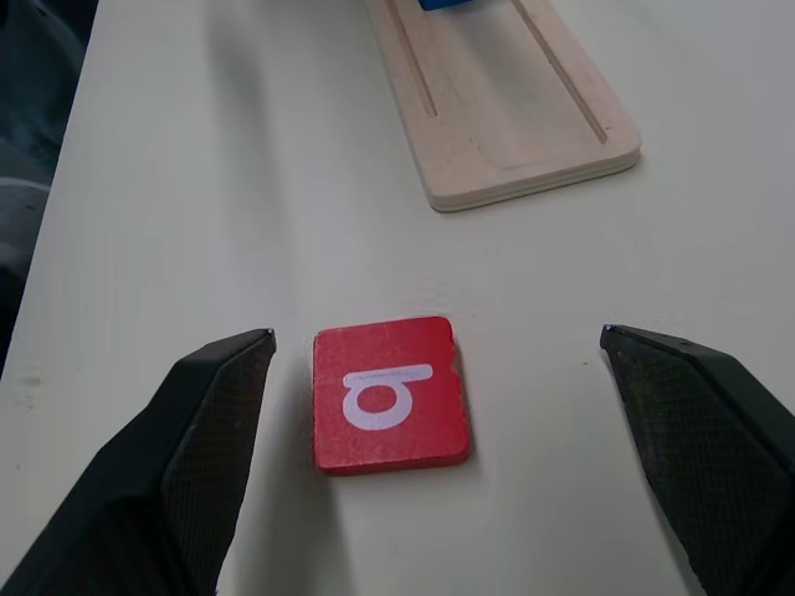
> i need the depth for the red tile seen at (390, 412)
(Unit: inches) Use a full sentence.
The depth of the red tile seen at (390, 412) is 3.9in.
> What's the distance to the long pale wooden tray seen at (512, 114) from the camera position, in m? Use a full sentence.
The camera sees the long pale wooden tray seen at (512, 114) at a depth of 0.153m.
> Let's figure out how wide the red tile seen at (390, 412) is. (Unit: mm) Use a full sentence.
The red tile seen at (390, 412) is roughly 30mm across.
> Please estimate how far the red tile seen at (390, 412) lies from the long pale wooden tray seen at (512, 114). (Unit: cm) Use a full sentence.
The distance from the red tile seen at (390, 412) to the long pale wooden tray seen at (512, 114) is 10.5cm.
